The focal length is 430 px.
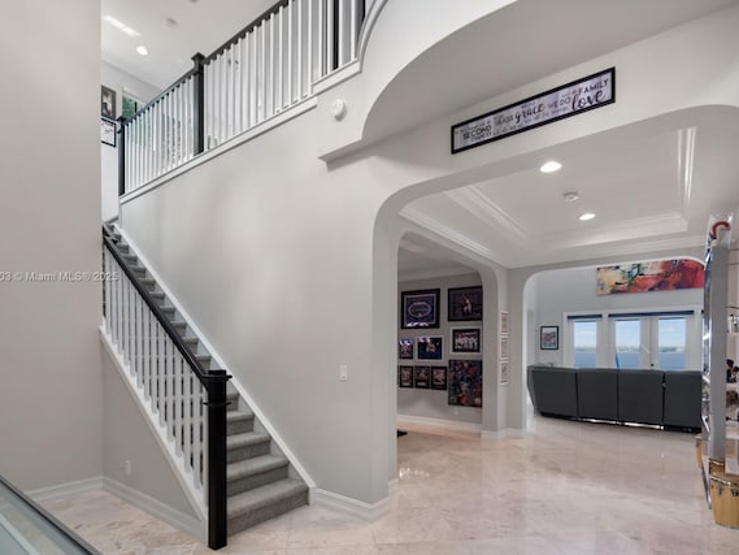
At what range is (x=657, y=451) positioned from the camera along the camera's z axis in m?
5.64

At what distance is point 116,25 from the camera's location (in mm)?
6588

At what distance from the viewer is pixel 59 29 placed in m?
3.90

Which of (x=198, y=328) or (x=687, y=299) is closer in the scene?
(x=198, y=328)

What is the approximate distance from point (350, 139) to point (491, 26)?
150 centimetres

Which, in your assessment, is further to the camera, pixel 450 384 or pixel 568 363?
pixel 568 363

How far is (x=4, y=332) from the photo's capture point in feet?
11.5

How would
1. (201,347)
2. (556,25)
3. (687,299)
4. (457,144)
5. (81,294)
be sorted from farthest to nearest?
(687,299) > (201,347) > (81,294) > (457,144) > (556,25)

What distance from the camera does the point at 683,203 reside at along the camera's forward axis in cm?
428

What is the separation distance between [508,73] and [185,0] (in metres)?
5.59

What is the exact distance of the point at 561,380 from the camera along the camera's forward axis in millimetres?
7621

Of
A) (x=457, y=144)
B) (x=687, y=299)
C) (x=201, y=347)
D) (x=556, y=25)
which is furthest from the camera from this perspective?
(x=687, y=299)

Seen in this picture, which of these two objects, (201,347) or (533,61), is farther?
(201,347)

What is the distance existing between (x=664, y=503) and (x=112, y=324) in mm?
5188

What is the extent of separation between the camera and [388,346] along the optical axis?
3577mm

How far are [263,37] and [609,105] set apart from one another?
3.54 meters

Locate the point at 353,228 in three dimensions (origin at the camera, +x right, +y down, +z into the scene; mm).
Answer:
(-128, -406, 3566)

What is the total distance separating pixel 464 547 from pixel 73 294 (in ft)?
12.6

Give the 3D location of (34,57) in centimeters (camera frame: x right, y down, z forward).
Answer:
(-291, -191, 376)

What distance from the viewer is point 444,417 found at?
7232 mm

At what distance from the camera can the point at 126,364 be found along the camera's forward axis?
3.74 meters

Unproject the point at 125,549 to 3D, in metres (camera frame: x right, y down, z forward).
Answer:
(-1.57, 1.75, 2.79)

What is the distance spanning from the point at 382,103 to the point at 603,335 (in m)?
11.0
